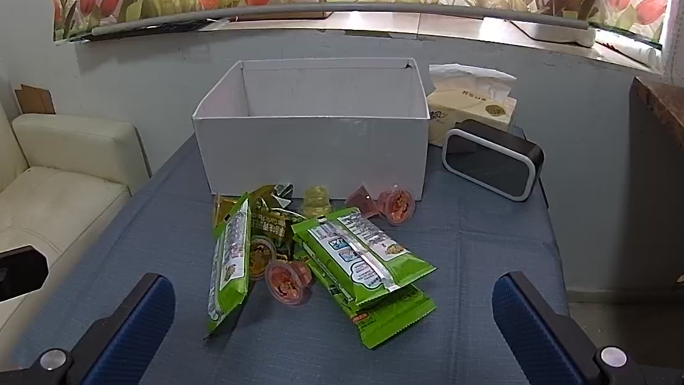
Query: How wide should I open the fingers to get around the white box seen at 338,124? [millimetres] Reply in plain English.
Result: From the image, the width of the white box seen at 338,124 is estimated at 280 mm.
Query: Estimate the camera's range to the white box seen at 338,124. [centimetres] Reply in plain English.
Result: The white box seen at 338,124 has a depth from the camera of 43.5 cm.
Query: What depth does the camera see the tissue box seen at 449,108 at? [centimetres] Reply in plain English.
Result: The range from the camera to the tissue box seen at 449,108 is 53.9 cm.
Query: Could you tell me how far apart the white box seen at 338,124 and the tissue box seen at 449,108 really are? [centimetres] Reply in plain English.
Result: The Euclidean distance from the white box seen at 338,124 to the tissue box seen at 449,108 measures 19.9 cm.
